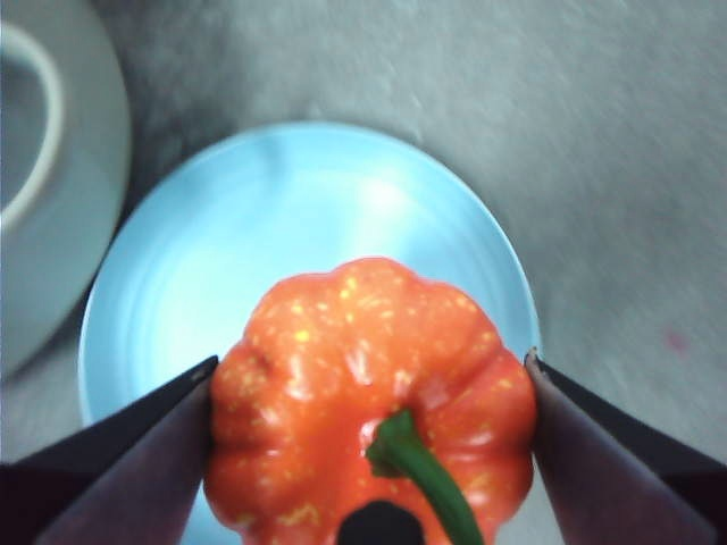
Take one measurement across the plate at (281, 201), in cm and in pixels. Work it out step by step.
Real size ≈ 18.7 cm
Edge pixels: (93, 287), (498, 226)
Apparent size = √((498 − 93)² + (287 − 226)²) = 410 px
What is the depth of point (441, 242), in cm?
25.4
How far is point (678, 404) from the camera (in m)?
0.25
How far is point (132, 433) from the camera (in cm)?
8.9
